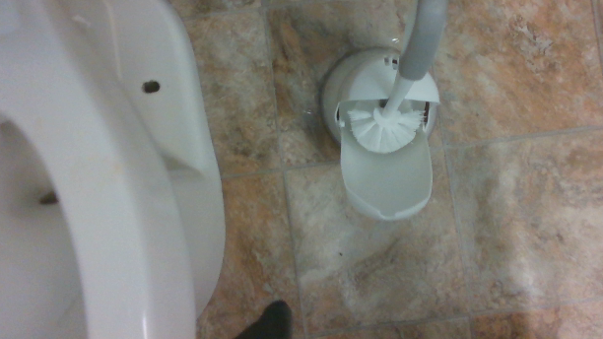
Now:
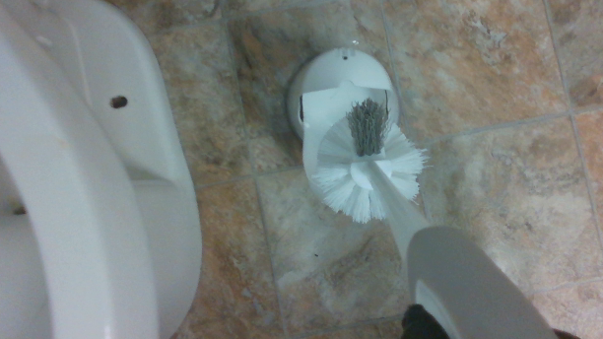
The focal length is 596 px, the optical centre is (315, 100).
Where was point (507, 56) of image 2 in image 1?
[552, 64]
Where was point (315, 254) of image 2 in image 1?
[340, 253]
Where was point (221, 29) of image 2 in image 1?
[259, 17]
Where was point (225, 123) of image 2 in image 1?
[256, 114]
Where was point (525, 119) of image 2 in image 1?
[565, 131]
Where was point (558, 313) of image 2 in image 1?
[582, 326]
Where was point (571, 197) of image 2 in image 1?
out of view
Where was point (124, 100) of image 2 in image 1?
[157, 85]
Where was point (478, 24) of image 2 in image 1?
[524, 29]
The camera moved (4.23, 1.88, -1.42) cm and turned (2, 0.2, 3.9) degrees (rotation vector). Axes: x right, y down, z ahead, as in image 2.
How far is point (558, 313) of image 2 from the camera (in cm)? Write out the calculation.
Same point in image 1: (582, 326)
Lens distortion: small
Without the rotation = (582, 326) rotated by (-2, -0.2, -3.9) degrees = (599, 331)
Parallax in x = 599 - 558 = 41 px
Pixels from centre = 599 - 315 = 284 px
Depth = (focal length * move right - pixels from centre * move ahead) / parallax = (596 * 4.23 - 284 * (-1.42)) / 41 = (2521.08 - (-403.28)) / 41 = 2924.36 / 41 = 71.3 cm
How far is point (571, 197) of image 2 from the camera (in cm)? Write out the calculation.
Same point in image 1: out of view, so can't triangulate
Depth ~ 73.0 cm
